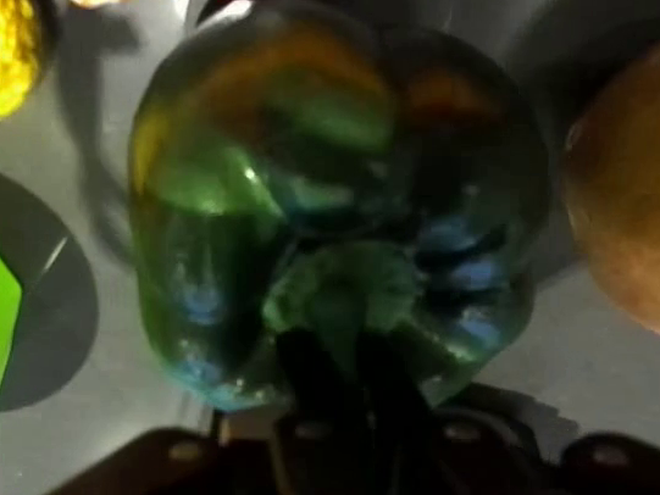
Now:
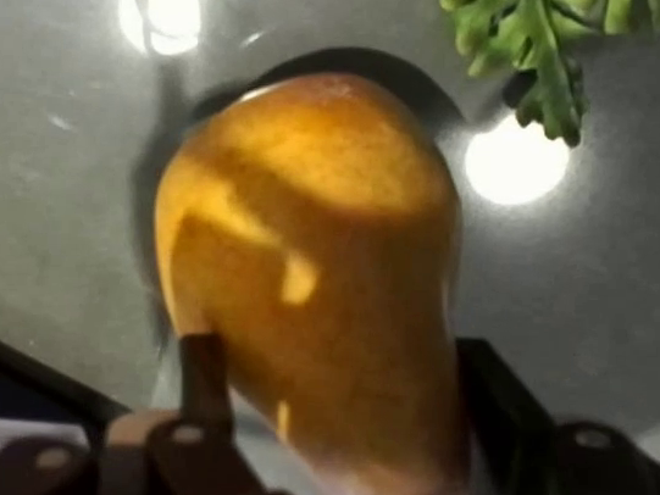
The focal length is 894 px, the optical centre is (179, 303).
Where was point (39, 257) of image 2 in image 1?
hidden
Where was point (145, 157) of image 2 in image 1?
hidden
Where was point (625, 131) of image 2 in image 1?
out of view
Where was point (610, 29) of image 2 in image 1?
out of view
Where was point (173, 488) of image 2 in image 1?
on the gripper
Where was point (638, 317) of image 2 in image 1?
out of view
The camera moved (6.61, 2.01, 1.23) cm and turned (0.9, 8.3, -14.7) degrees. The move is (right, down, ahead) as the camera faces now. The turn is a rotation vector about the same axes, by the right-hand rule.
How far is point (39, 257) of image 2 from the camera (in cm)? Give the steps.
Same point in image 1: hidden, so can't triangulate
Estimated depth ≈ 24.8 cm
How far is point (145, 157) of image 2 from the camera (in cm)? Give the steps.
Same point in image 1: hidden, so can't triangulate
Estimated depth ≈ 22.9 cm
